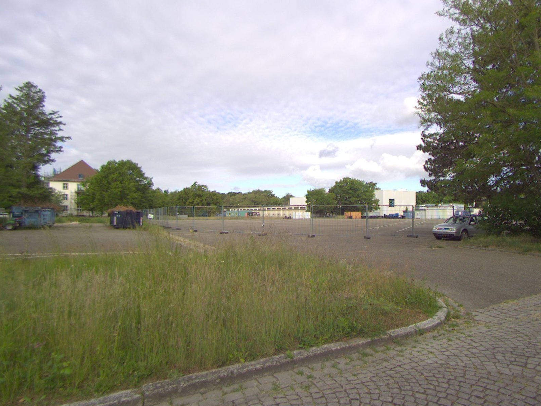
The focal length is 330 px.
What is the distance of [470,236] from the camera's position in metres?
16.7

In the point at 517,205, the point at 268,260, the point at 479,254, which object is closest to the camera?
the point at 268,260

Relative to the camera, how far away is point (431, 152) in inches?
904

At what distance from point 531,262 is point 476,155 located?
20.8 feet

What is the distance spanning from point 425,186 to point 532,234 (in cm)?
923

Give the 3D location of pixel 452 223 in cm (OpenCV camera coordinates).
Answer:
(1031, 113, 1831)

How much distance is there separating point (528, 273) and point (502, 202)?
883 cm

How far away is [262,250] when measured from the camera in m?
6.95

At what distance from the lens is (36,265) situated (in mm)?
6325

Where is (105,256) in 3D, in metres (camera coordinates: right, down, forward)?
(-3.55, 1.11, 7.38)

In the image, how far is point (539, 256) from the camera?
11.0 m

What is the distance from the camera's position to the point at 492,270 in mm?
8341

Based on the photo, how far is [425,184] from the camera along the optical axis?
78.1 feet

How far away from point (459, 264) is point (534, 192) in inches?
469

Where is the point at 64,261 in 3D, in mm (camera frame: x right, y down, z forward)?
(-3646, 997, 6113)

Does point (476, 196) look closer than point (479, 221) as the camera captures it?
No

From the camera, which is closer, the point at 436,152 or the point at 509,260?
the point at 509,260

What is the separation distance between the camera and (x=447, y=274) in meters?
7.84

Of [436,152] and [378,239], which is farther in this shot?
[436,152]

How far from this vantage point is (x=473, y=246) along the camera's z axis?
14106 mm

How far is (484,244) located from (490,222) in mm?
3050

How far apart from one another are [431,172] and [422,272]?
17.3 meters

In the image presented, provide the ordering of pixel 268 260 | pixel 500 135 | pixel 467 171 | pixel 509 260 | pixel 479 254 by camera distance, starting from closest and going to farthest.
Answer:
pixel 268 260, pixel 509 260, pixel 479 254, pixel 500 135, pixel 467 171
